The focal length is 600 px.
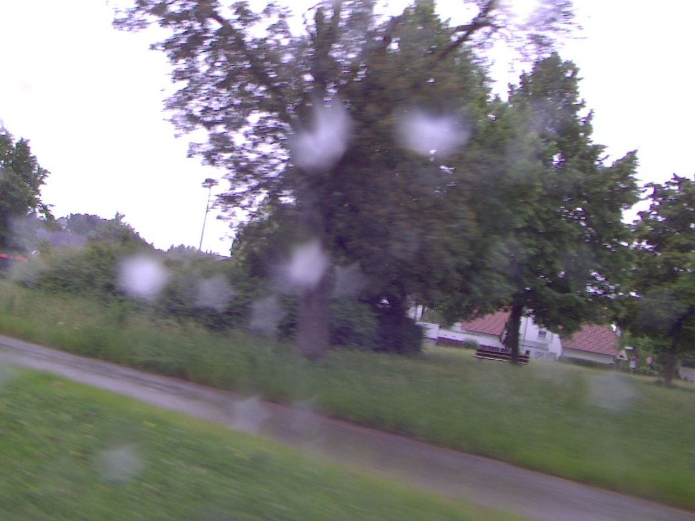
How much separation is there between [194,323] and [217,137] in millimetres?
4752

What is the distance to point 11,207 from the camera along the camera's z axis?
3115 centimetres

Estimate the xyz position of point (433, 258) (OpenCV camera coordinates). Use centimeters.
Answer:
(121, -1, 878)

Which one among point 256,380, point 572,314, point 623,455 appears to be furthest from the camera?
point 572,314

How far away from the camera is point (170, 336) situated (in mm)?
9978

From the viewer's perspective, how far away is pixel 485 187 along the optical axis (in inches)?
619

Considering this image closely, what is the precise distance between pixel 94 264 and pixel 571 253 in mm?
14839

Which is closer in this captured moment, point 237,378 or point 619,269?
point 237,378

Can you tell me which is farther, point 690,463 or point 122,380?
point 122,380

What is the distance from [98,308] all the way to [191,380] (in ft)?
14.8

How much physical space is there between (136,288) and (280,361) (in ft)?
18.5

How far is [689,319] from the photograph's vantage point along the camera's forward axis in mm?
30007

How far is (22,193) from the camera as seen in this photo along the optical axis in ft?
104

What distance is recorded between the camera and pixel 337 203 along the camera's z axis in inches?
344

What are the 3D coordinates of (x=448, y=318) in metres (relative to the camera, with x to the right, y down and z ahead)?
(3.85, 2.20, 23.82)

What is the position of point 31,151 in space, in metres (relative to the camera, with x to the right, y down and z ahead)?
(-18.43, -6.19, 33.73)

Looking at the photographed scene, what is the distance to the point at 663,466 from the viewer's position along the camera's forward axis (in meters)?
6.05

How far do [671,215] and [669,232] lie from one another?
91 cm

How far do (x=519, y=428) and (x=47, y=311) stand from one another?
8725mm

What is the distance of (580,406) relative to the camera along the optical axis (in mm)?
9664

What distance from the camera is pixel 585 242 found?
71.9 ft

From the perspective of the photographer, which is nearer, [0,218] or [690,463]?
[690,463]

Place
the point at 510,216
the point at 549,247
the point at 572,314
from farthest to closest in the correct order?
the point at 572,314 → the point at 549,247 → the point at 510,216
